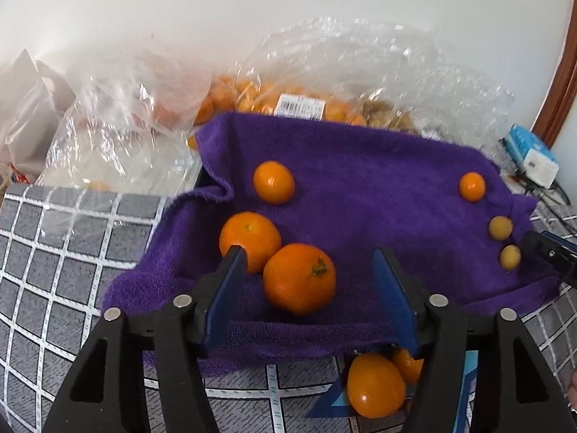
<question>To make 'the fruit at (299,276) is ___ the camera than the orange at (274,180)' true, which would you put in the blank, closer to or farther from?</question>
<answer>Closer to.</answer>
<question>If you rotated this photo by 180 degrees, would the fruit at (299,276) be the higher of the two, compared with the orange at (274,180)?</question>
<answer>Yes.</answer>
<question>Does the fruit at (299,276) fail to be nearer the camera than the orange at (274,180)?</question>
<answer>No.</answer>
